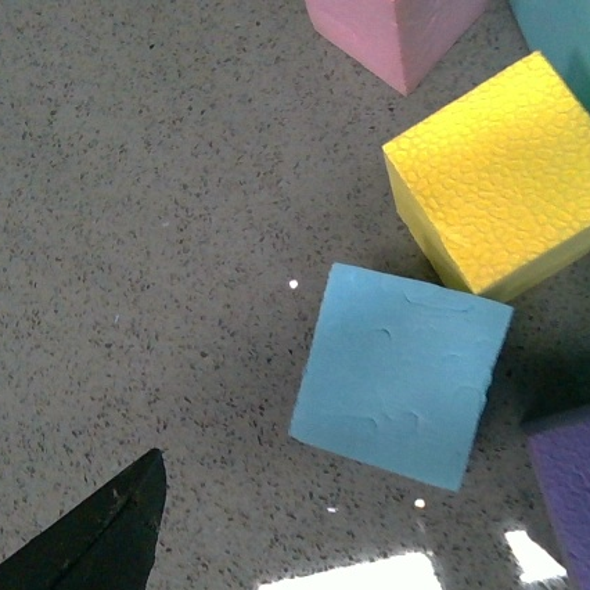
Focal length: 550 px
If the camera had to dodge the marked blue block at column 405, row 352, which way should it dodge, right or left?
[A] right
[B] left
B
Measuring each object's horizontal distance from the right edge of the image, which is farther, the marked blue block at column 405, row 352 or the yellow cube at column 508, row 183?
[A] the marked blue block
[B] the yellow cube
A
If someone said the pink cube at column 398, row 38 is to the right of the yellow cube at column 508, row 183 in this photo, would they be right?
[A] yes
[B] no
B
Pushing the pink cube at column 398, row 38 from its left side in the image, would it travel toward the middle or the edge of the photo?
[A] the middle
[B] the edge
B
